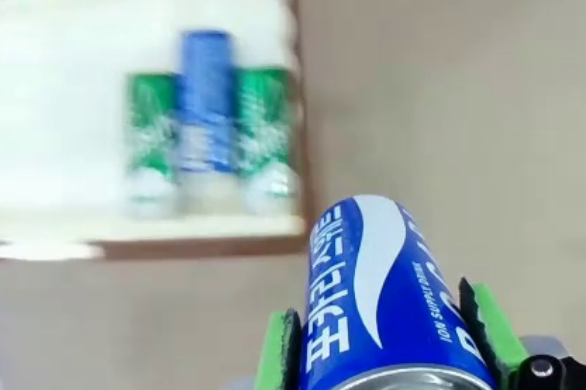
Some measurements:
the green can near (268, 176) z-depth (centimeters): 45.0
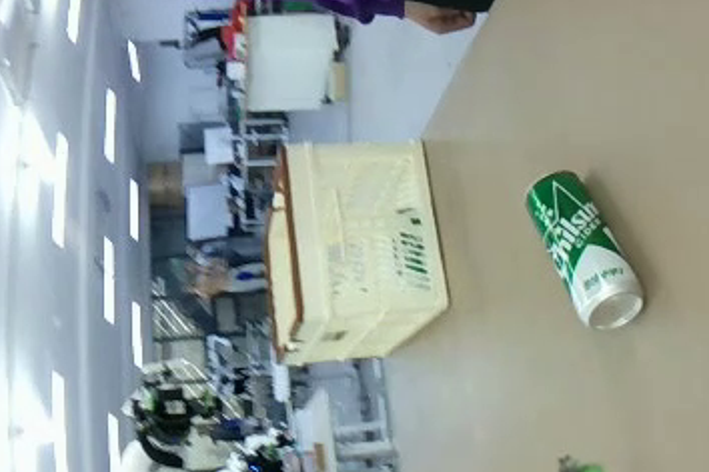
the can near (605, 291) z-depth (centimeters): 50.6
